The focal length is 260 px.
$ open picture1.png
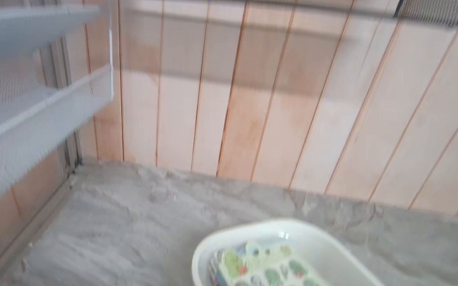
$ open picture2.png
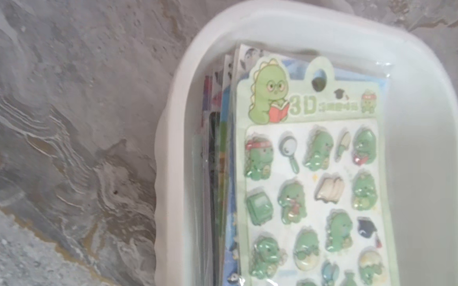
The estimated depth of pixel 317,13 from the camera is 13.1cm.
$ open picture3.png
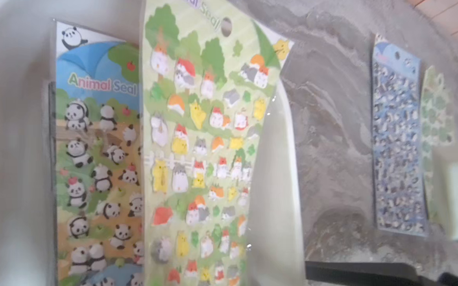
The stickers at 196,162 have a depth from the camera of 13.8cm.
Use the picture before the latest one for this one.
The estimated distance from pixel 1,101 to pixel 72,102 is 3.3cm.
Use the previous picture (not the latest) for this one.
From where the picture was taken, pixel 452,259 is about 15.2cm away.
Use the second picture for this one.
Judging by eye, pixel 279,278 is 12.4cm from the camera.
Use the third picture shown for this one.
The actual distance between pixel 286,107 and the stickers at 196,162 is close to 6.7cm.
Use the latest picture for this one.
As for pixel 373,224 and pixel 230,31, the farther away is pixel 373,224.
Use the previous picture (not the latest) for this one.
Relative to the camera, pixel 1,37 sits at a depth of 11.7cm.
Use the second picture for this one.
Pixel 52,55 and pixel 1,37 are 2.4cm apart.
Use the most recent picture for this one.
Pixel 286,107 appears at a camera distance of 17.1cm.
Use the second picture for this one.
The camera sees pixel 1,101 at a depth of 11.3cm.
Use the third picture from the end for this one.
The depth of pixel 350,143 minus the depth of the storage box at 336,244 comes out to 21.0cm.
